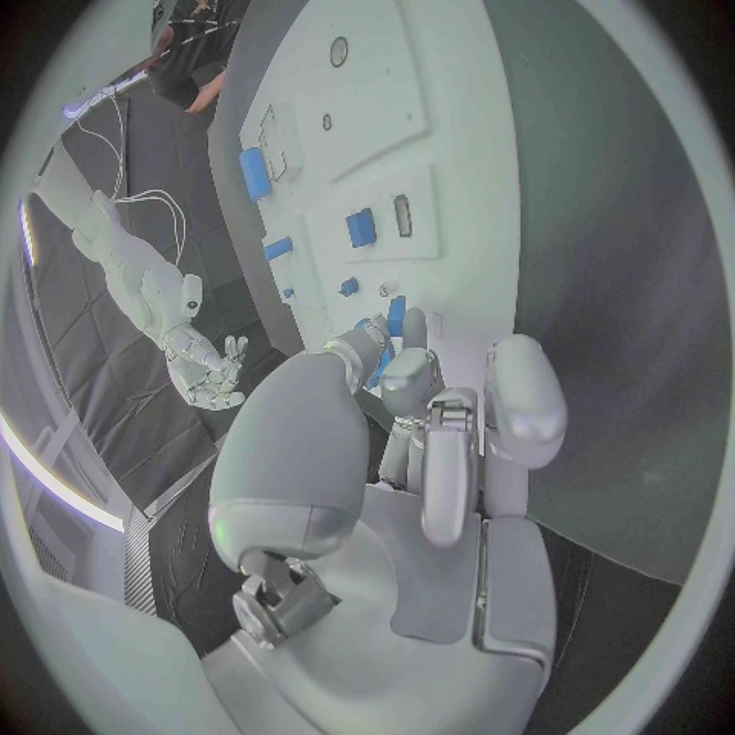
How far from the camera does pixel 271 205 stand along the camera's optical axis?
262mm

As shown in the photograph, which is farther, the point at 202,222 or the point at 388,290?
the point at 202,222

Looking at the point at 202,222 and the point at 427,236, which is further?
the point at 202,222

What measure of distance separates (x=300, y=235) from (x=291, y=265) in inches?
2.32

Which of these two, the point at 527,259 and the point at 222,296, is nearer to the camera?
the point at 527,259

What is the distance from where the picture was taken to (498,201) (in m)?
0.090

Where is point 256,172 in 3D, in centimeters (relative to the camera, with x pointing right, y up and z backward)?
(-16.2, 22.4, -21.5)

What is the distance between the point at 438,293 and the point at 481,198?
66 mm

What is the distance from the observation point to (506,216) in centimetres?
9.1

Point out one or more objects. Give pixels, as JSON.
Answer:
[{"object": "board", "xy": [444, 92]}]

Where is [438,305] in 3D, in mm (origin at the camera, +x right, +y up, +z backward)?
(54, 41, -157)

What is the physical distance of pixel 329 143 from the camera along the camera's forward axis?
0.138 metres

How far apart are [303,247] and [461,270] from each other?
19.6cm

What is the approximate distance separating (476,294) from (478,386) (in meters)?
0.066

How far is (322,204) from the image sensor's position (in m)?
0.188

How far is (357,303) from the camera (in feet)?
0.769

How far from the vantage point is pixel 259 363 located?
1.293 metres

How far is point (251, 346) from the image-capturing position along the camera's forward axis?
1.145 metres
